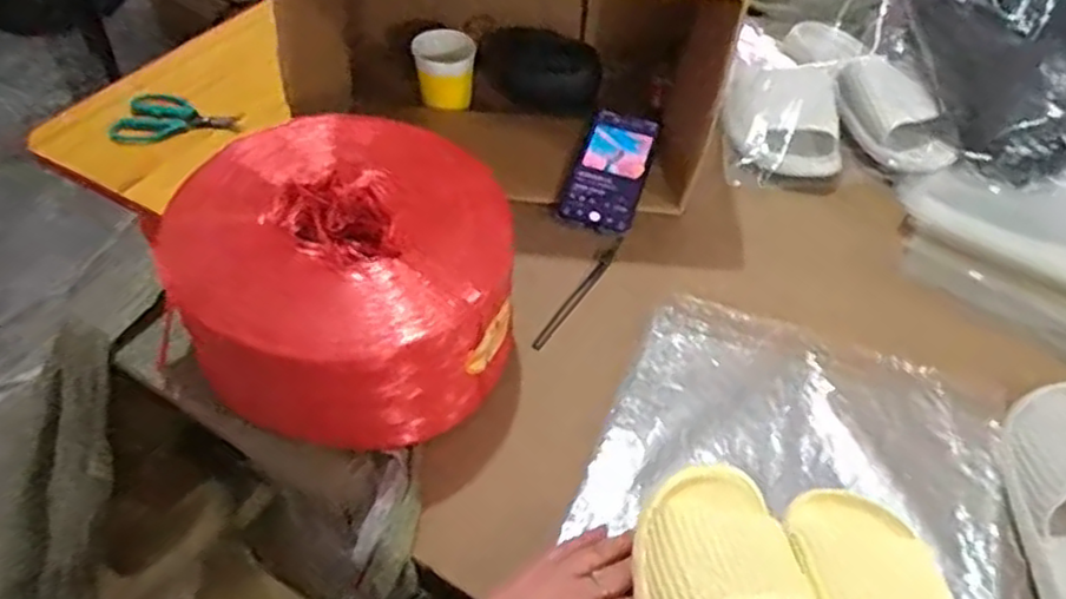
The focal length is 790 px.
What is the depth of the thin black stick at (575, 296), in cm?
74.1
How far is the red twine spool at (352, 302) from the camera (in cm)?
65.7
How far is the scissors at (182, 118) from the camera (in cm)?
89.6
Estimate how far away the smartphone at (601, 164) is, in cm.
83.3
